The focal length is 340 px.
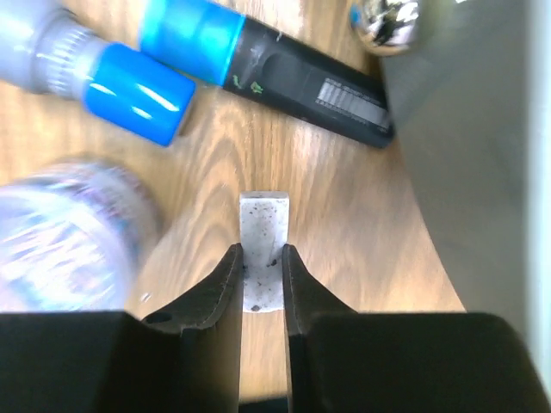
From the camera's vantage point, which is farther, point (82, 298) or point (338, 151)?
point (338, 151)

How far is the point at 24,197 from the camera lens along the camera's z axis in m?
0.102

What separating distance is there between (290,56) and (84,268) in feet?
0.331

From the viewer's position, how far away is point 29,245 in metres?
0.101

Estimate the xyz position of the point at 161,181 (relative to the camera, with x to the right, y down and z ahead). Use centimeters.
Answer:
(-5.2, -1.2, 15.1)

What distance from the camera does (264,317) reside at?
0.184 meters

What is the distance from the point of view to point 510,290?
7.3 cm

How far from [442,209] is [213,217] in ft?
0.327

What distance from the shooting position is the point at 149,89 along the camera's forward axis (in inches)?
4.50

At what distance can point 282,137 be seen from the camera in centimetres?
14.9

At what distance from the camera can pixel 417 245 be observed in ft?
0.573

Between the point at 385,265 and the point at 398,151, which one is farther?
the point at 385,265

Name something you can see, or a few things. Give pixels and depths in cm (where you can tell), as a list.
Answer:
- grey blue-capped marker [113, 77]: 11.1 cm
- grey eraser block [263, 233]: 14.1 cm
- clear tape roll [65, 237]
- blue cap [193, 36]: 11.7 cm

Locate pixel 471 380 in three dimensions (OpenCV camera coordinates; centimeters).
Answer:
(1.7, 1.5, 3.0)

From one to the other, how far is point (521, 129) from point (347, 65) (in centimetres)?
8.5

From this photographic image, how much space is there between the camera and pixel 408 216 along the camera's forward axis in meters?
0.168

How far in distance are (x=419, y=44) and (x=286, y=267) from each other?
3.03 inches

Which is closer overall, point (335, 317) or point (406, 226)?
point (335, 317)
